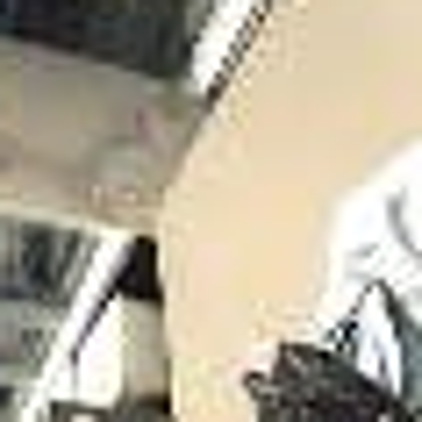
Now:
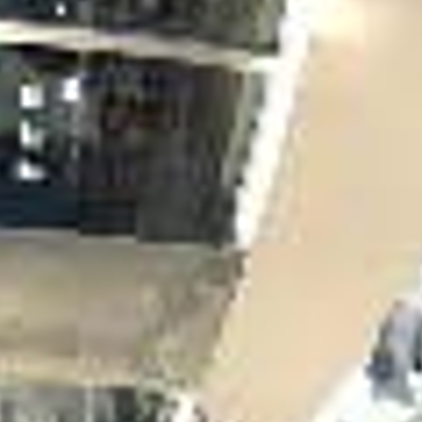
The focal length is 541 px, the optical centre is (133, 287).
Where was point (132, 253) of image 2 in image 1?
[81, 73]
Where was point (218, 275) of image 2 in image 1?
[171, 108]
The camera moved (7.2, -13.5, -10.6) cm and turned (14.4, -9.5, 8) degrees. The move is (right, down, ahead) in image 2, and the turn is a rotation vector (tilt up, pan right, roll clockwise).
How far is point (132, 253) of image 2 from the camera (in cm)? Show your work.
Same point in image 1: (81, 73)
Lens distortion: too large to triangulate
Depth ≈ 201.4 cm
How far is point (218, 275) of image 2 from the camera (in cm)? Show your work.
Same point in image 1: (171, 108)
Lens distortion: too large to triangulate
Depth ≈ 201.4 cm
